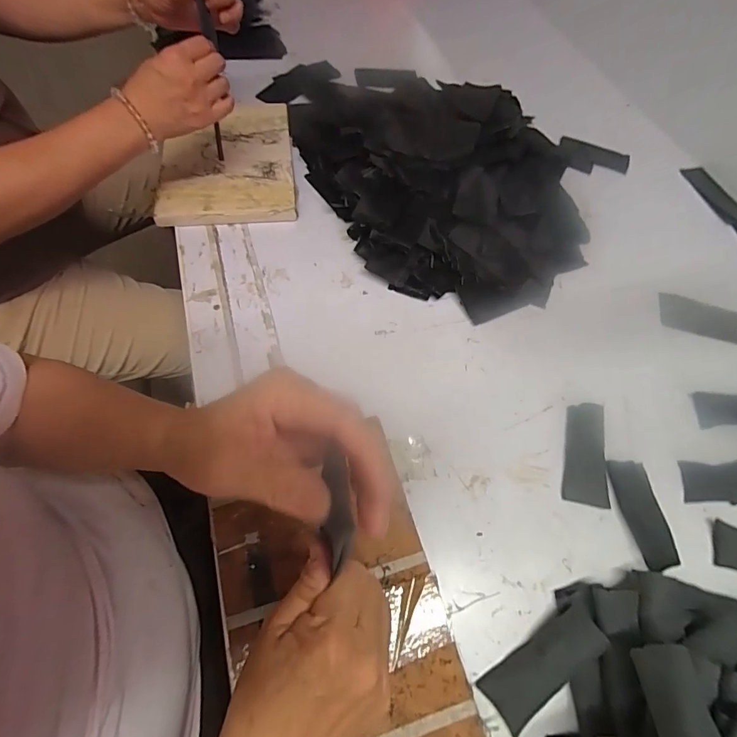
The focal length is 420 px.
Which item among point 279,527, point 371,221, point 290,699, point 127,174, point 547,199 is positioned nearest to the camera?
point 290,699

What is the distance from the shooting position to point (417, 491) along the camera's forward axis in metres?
0.427

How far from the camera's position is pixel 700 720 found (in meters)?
0.283

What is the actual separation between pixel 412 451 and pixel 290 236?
1.092 ft

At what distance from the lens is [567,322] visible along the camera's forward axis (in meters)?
0.540

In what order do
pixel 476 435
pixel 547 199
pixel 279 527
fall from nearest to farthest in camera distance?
1. pixel 279 527
2. pixel 476 435
3. pixel 547 199

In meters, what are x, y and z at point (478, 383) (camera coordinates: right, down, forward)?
(0.126, 0.016, 0.490)

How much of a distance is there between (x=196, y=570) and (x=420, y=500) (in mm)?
229

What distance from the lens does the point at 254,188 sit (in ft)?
1.861

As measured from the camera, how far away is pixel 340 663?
0.206m

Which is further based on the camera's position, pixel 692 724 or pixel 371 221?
pixel 371 221

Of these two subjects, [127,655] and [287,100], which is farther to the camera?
[287,100]

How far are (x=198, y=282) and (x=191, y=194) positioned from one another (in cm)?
14.1

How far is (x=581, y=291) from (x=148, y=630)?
0.599 m

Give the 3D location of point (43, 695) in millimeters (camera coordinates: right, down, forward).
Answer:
(-178, 177, 233)

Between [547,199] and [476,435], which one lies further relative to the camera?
[547,199]

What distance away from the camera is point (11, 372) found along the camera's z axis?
27.8 centimetres

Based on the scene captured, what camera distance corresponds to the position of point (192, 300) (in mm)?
498

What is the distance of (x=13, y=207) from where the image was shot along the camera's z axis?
0.382 m

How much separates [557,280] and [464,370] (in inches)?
7.60

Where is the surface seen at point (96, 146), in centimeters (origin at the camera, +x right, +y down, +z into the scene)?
(-27.7, -22.6, 39.7)

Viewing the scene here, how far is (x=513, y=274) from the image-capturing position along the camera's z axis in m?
0.542

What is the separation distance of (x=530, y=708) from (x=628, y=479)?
0.755 feet
